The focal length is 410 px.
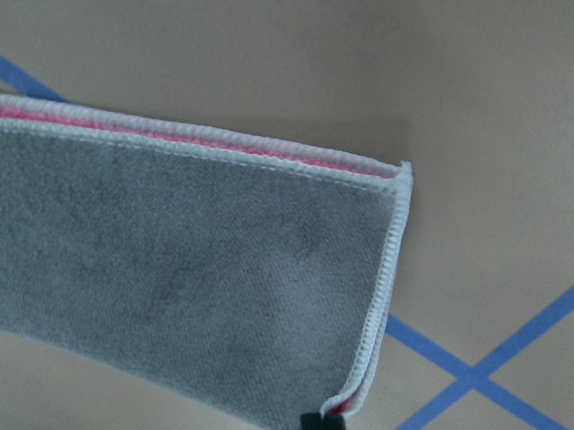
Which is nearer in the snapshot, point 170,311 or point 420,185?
point 420,185

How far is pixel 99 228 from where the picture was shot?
0.19 meters

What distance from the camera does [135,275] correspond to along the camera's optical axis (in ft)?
0.64

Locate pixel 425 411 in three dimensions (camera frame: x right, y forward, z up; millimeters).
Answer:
(75, 223, -107)

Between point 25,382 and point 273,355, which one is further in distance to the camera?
point 25,382

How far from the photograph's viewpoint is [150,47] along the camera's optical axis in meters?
0.16

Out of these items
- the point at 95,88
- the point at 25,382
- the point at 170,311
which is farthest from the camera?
the point at 25,382

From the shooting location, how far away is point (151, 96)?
16.9 cm

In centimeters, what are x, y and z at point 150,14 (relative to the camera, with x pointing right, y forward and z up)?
(-5.3, 15.9, 7.7)

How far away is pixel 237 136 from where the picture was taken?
175 mm

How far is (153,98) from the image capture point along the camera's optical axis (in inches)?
6.67

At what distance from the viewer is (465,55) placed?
0.500 feet

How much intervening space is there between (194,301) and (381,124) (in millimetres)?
114

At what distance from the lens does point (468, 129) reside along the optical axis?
6.37 inches

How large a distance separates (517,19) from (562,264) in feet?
0.34

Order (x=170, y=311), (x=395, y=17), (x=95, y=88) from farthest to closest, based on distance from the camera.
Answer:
(x=170, y=311), (x=95, y=88), (x=395, y=17)

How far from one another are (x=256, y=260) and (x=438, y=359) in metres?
0.11

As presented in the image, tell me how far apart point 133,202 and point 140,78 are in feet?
0.18

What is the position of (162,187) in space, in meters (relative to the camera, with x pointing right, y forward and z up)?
(-0.056, 0.186, 0.012)

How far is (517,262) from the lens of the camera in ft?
0.60

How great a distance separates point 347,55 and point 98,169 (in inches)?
4.71

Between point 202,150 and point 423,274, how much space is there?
11.4 cm

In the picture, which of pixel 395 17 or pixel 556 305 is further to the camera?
pixel 556 305
